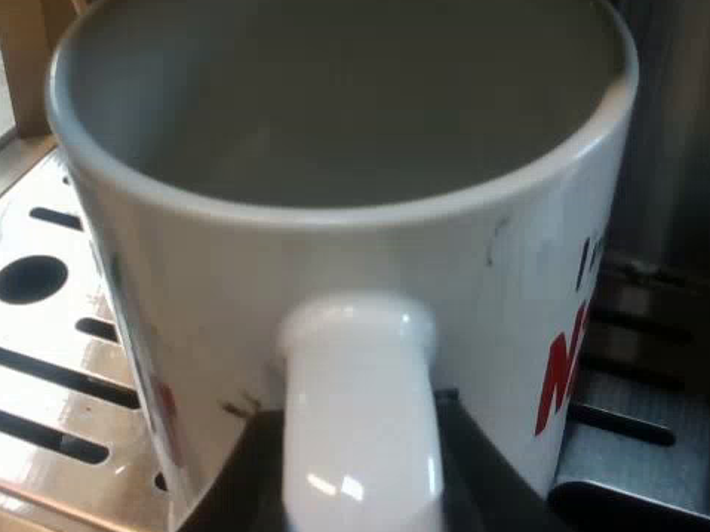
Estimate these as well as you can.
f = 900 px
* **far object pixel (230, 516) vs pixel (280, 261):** Pixel (280, 261)
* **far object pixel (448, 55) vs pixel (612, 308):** Pixel (612, 308)
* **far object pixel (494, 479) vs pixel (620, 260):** Pixel (620, 260)
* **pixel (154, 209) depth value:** 10.9 cm
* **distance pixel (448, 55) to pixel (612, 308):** 8.4 cm
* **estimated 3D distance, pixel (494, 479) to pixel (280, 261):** 3.7 cm
